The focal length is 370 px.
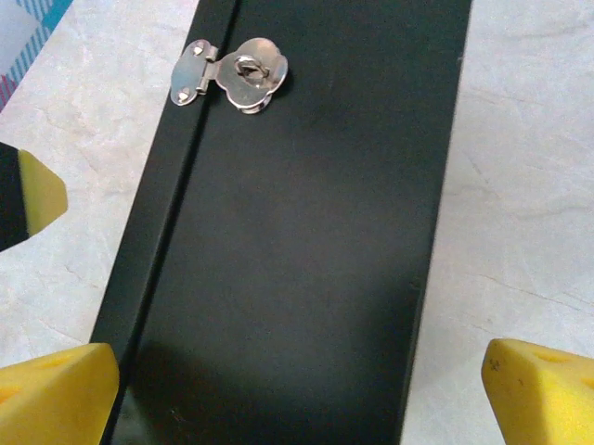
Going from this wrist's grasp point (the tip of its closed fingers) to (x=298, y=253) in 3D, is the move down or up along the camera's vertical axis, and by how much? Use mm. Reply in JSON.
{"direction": "up", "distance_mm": 27}

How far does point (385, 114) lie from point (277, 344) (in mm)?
68

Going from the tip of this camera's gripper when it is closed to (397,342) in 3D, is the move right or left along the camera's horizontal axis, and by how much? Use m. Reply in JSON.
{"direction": "right", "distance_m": 0.023}

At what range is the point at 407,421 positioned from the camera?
0.750 feet

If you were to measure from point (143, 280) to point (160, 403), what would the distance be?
0.036 meters

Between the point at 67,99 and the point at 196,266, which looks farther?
the point at 67,99

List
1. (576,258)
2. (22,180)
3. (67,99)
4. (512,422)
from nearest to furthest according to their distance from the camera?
(512,422)
(22,180)
(576,258)
(67,99)

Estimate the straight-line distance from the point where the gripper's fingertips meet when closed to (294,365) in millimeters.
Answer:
2

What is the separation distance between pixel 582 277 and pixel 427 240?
0.197 meters

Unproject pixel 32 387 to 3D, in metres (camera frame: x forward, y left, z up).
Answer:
(0.069, 0.050, -0.032)

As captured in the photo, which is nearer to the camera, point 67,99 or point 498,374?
point 498,374

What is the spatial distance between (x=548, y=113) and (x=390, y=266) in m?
0.236

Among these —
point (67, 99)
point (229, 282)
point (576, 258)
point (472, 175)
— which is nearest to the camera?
point (229, 282)

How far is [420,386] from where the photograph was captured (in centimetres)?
23.1

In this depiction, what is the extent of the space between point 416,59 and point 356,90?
0.018 m

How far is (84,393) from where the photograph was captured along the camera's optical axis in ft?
0.267

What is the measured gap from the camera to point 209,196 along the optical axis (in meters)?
0.114

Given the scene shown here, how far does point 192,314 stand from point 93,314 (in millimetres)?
272

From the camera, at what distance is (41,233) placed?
371 millimetres

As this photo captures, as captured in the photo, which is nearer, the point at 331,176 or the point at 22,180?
the point at 331,176

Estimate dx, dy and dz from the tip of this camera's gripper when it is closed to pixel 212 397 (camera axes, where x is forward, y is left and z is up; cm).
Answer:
(0.5, 2.3, -1.2)

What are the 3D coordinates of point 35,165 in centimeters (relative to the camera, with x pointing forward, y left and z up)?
(15.0, 10.7, 2.4)

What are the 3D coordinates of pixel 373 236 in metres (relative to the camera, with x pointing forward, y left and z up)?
(0.092, -0.020, -0.003)

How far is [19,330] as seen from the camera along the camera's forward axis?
1.142 ft

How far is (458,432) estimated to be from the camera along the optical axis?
219 mm

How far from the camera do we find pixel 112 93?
1.277ft

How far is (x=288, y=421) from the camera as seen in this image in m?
0.089
